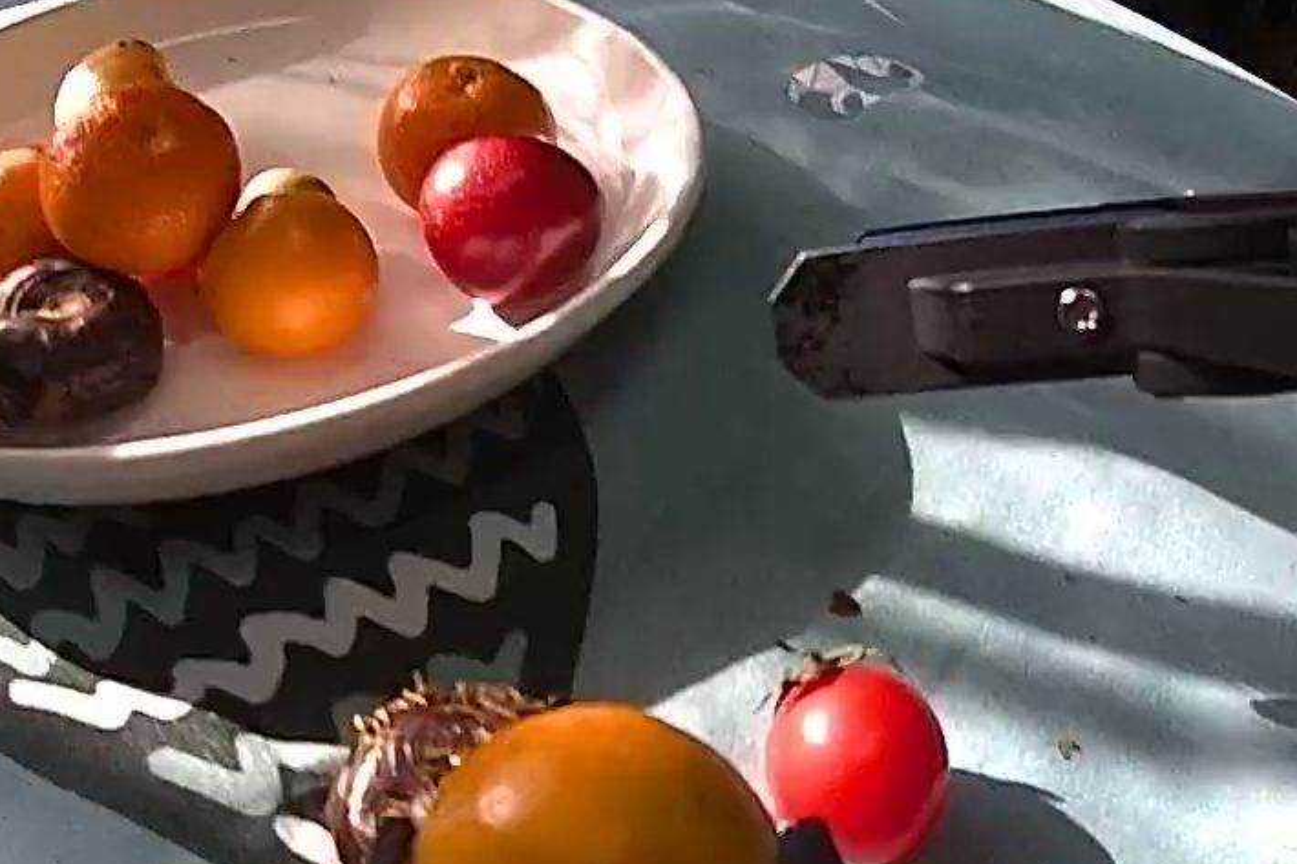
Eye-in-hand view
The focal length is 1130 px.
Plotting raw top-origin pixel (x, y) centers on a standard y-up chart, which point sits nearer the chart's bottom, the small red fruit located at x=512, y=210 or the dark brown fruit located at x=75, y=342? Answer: the small red fruit
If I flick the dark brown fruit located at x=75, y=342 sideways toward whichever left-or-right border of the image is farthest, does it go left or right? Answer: right
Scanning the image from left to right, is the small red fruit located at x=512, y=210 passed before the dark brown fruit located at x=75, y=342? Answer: no
